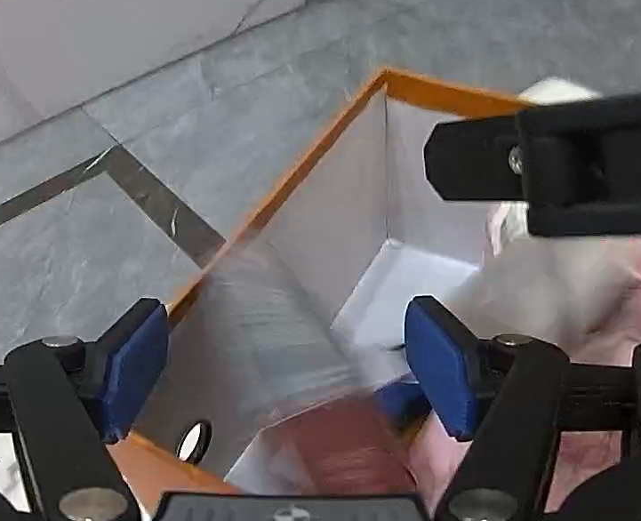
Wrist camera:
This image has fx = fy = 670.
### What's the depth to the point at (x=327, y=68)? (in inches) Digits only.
52.8

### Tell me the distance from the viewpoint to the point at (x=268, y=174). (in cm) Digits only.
110.2

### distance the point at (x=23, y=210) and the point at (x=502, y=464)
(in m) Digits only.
1.148

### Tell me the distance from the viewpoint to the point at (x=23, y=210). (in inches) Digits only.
42.6

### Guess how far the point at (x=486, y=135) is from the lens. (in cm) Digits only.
14.1

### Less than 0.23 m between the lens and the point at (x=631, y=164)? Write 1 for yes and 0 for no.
1

